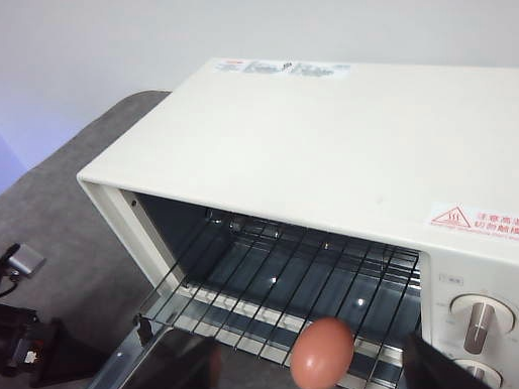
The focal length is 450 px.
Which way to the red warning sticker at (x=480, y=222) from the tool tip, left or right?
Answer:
right
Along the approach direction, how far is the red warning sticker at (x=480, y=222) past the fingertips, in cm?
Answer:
13.6 centimeters
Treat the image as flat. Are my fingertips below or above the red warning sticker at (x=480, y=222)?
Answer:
below
